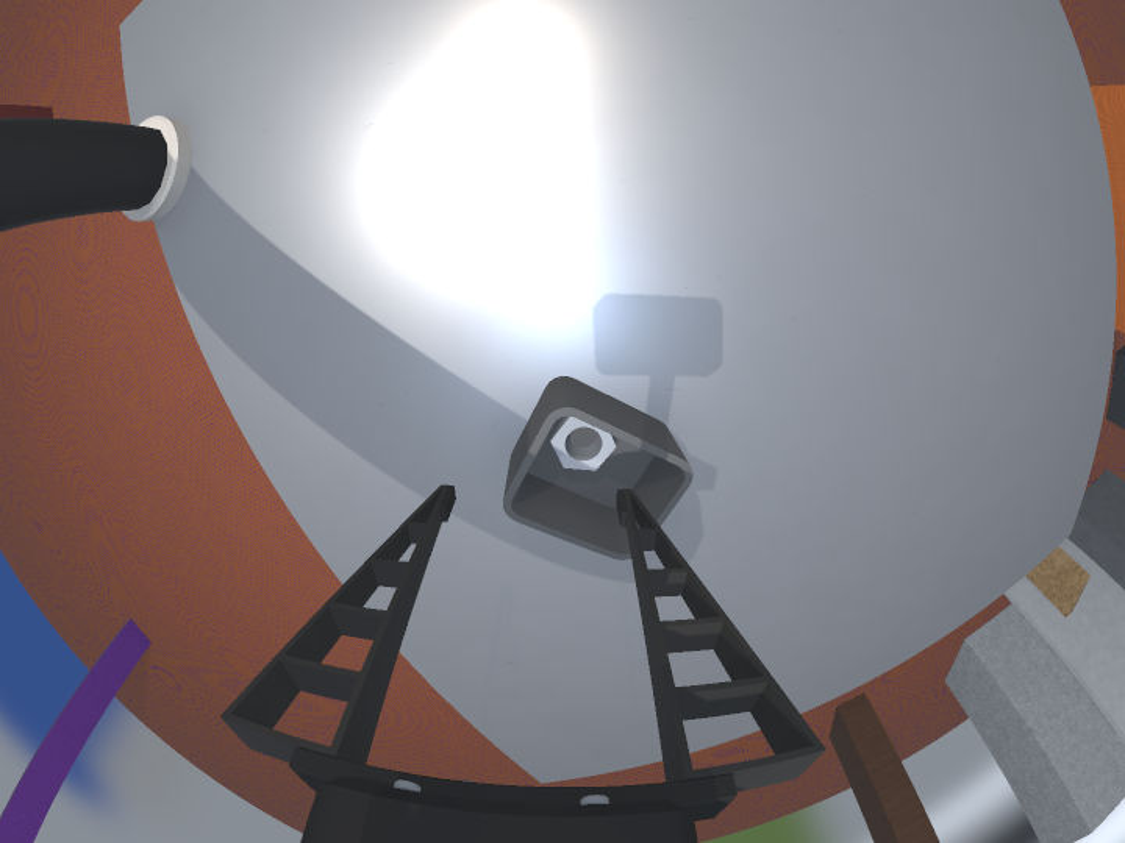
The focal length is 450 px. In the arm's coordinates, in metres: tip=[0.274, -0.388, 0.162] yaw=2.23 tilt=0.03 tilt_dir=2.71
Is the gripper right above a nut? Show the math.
Nut: at (575, 453)
Going straight down, the gripper lands at: (540, 388)
Error right in the picture ≈ 0.025 m
Error up in the picture ≈ -0.043 m
Picture right, in the arm's axes = (cos(yaw), sin(yaw)) = (cos(2.23), sin(2.23)) = (-0.612, 0.790)
Picture up, in the arm's axes = (-sin(yaw), cos(yaw)) = (-0.790, -0.612)
Move = error right × picture right + error up × picture up = 0.025 × (-0.612, 0.790) + (-0.043) × (-0.790, -0.612) = (0.019, 0.046) m
Goal = tip + move = (0.274, -0.388) + (0.019, 0.046) = (0.293, -0.342) m
Length of the move = √(0.019² + 0.046²) = 0.050 m
Lined up (within 0.02 m)? 0.050 ≥ 0.02, so no
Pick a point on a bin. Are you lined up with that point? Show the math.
Bin: at (592, 492)
Going straight down, the gripper lands at: (540, 388)
Error right in the picture ≈ 0.039 m
Error up in the picture ≈ -0.082 m
Picture right, in the arm's axes = (cos(yaw), sin(yaw)) = (cos(2.23), sin(2.23)) = (-0.612, 0.790)
Picture up, in the arm's axes = (-sin(yaw), cos(yaw)) = (-0.790, -0.612)
Move = error right × picture right + error up × picture up = 0.039 × (-0.612, 0.790) + (-0.082) × (-0.790, -0.612) = (0.041, 0.081) m
Goal = tip + move = (0.274, -0.388) + (0.041, 0.081) = (0.315, -0.307) m
Length of the move = √(0.041² + 0.081²) = 0.091 m
Lined up (within 0.02 m)? 0.091 ≥ 0.02, so no
